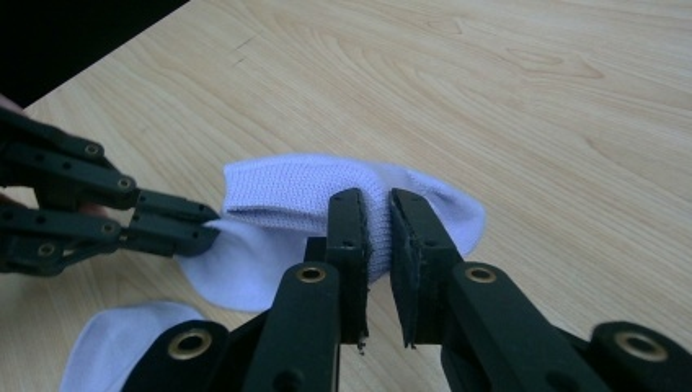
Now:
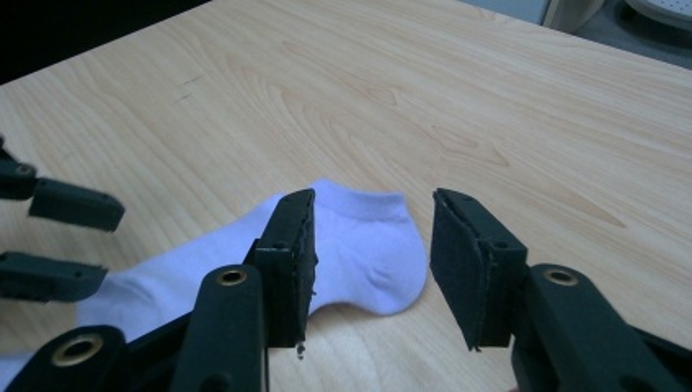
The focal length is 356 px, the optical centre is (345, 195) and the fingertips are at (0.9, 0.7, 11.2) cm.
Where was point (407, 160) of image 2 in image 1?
[484, 88]
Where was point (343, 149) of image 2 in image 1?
[412, 86]
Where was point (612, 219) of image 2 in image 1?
out of view
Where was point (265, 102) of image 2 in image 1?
[322, 52]
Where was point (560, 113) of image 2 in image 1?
[660, 11]
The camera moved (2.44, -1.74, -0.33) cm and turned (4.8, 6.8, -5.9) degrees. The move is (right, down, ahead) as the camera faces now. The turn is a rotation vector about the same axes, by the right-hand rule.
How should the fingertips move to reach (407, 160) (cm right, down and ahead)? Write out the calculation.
Match in image 1: (484, 88)
Lens distortion: small
Without the rotation = (484, 88) rotated by (-4.8, -6.8, 5.9) degrees = (443, 135)
Disparity in x = 443 - 407 = 36 px
Pixels from centre = 443 - 345 = 98 px
Depth = (focal length · move right - pixels from centre · move ahead) / disparity = (356 · 2.44 - 98 · (-0.33)) / 36 = (868.64 - (-32.34)) / 36 = 900.98 / 36 = 25.0 cm
Right of the camera = (x - centre x) · depth / focal length = (407 - 345) · 25.0 / 356 = 4.4 cm
Down from the camera = (y - centre y) · depth / focal length = (160 - 195) · 25.0 / 356 = -2.5 cm
From the fingertips = (right, down, depth) - fingertips = (4.4, -2.5, 25.0) - (0.9, 0.7, 11.2) = (3.5, -3.2, 13.8) cm
Between the fingers? no
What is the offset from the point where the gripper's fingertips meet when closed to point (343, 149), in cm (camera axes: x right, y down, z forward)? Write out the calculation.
Match in image 1: (412, 86)
Lens distortion: small
Without the rotation = (412, 86) rotated by (-4.8, -6.8, 5.9) degrees = (377, 124)
Disparity in x = 377 - 343 = 34 px
Pixels from centre = 377 - 345 = 32 px
Depth = (focal length · move right - pixels from centre · move ahead) / disparity = (356 · 2.44 - 32 · (-0.33)) / 34 = (868.64 - (-10.56)) / 34 = 879.2 / 34 = 25.9 cm
Right of the camera = (x - centre x) · depth / focal length = (343 - 345) · 25.9 / 356 = -0.1 cm
Down from the camera = (y - centre y) · depth / focal length = (149 - 195) · 25.9 / 356 = -3.3 cm
From the fingertips = (right, down, depth) - fingertips = (-0.1, -3.3, 25.9) - (0.9, 0.7, 11.2) = (-1.0, -4.0, 14.7) cm
Between the fingers? no
